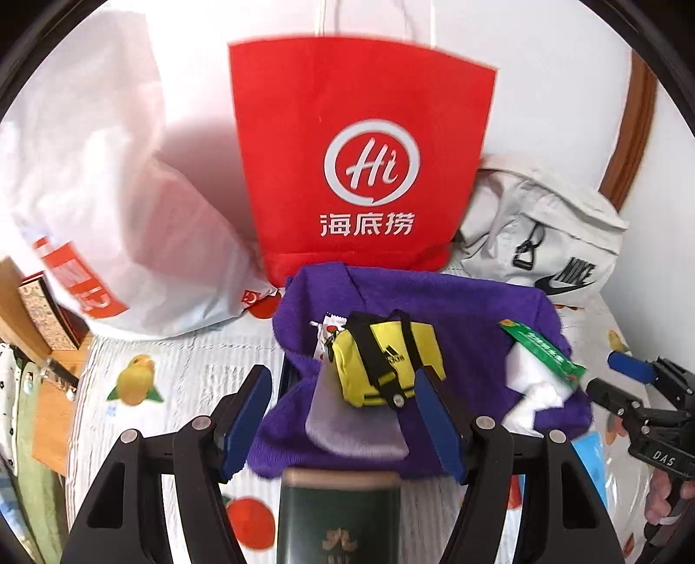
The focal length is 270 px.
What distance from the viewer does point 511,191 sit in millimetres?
239

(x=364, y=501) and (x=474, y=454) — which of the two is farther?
(x=364, y=501)

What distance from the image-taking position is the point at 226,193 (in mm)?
305

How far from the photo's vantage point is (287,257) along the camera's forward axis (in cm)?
28.7

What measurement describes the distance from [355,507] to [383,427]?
8.1 centimetres

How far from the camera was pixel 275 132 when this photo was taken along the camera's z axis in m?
0.177

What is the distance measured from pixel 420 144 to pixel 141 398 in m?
0.373

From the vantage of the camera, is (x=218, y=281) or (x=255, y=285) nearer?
(x=218, y=281)

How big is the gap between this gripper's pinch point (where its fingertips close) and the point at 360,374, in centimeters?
10.0

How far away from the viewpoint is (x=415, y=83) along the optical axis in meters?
0.153

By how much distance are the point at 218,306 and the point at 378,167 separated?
0.207m

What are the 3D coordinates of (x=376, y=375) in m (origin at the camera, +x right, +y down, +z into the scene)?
(0.029, 0.065, 0.229)

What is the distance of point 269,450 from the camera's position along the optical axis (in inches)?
6.43

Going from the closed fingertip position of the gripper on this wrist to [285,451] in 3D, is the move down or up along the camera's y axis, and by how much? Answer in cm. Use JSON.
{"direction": "down", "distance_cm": 7.2}

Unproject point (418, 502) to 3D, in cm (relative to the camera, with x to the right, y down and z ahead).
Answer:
(6.5, 17.5, 17.7)

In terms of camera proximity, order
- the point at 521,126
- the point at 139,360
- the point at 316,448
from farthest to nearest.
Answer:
1. the point at 521,126
2. the point at 139,360
3. the point at 316,448

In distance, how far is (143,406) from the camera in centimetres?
20.8

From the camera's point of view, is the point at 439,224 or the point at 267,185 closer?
the point at 267,185

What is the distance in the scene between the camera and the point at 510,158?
22.7cm

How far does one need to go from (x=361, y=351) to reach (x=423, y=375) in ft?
0.450

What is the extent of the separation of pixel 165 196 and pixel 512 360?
365mm

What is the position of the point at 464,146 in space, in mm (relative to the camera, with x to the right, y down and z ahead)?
(113, -145, 201)

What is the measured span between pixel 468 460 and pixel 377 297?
24.4 cm

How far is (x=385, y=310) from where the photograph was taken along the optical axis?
0.977 feet

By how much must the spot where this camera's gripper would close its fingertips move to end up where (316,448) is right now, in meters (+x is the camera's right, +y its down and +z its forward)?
(-0.020, 0.073, 0.044)

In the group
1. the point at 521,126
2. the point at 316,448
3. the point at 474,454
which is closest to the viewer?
the point at 474,454

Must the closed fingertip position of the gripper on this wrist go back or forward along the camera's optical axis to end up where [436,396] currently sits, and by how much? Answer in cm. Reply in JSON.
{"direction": "back", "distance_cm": 4.3}
